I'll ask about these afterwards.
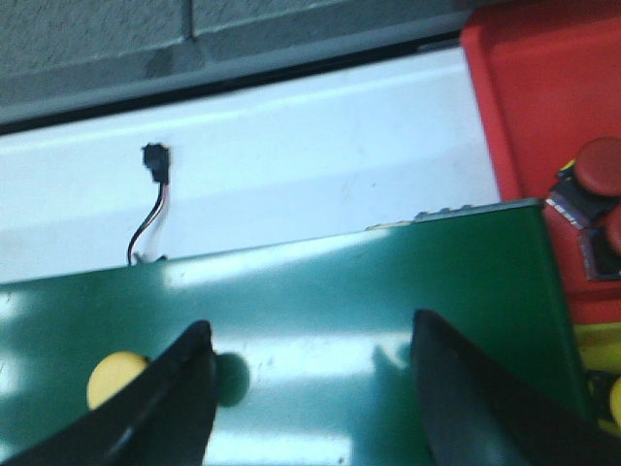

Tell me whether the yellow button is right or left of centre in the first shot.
left

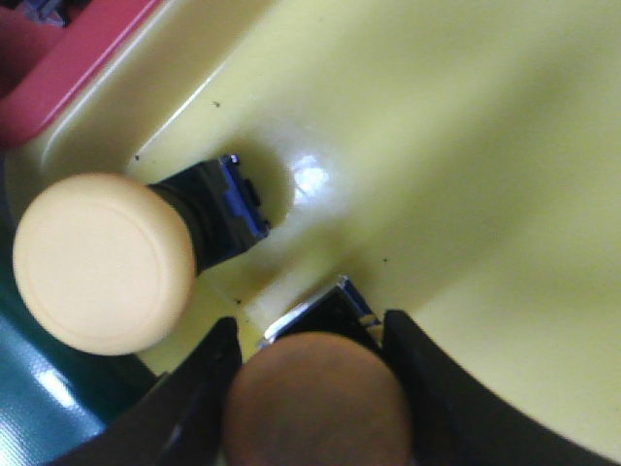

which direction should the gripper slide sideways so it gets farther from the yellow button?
right

